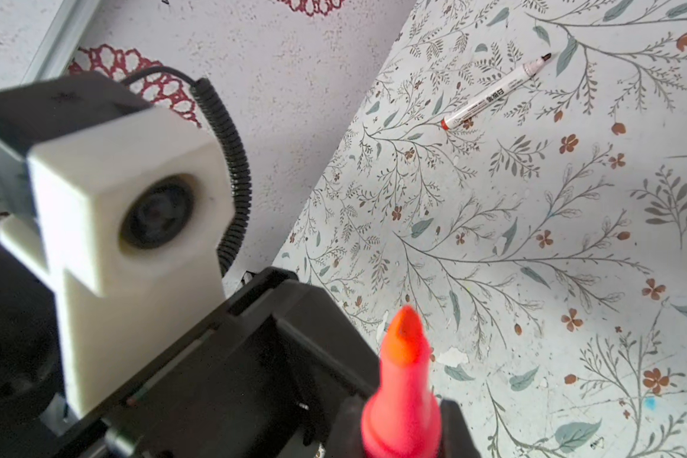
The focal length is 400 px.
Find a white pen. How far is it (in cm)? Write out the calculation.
Location: (530, 68)
Endpoints: (442, 127), (551, 54)
Span in pixels = sqrt((551 - 442)^2 + (127 - 54)^2) = 131 px
Real span ≈ 12.9 cm
Distance from the camera = focal length * real span / span in pixels = 400 * 12.9 / 131 = 39.4 cm
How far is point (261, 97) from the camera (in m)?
0.648
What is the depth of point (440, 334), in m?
0.354
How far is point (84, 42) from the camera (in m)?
0.517
